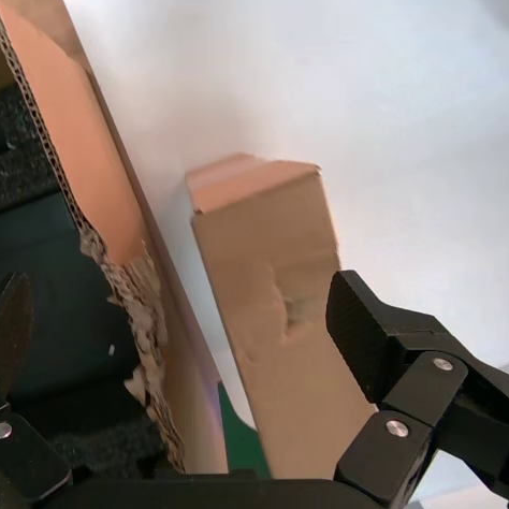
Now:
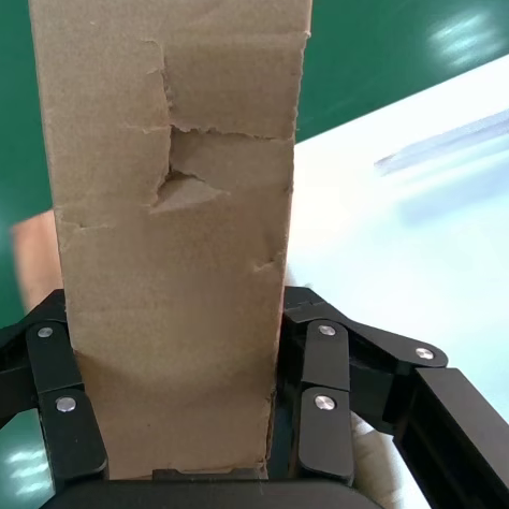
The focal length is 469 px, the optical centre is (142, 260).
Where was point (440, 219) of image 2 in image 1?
out of view
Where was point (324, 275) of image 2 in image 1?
[123, 38]
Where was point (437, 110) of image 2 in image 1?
out of view
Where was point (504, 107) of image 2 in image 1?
out of view
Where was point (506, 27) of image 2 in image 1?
out of view
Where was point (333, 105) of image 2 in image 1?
out of view
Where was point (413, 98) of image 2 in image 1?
out of view
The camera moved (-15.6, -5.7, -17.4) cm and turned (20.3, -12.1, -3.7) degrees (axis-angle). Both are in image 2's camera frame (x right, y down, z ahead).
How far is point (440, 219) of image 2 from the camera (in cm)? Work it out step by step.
In image 1: out of view, so can't triangulate
Depth by eye: about 57.8 cm
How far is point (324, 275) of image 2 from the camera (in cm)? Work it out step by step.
In image 1: (123, 38)
Lens distortion: small
Corrected for the turn = (123, 38) rotated by (-20.3, 12.1, 3.7) degrees = (229, 220)
Disparity in x = 229 - 324 = -95 px
Pixels from centre = 229 - 142 = 87 px
Depth = (focal length * move right - pixels from centre * move ahead) / disparity = (469 * (-15.6) - 87 * (-17.4)) / (-95) = (-7316.4 - (-1513.8)) / (-95) = -5802.6 / (-95) = 61.1 cm
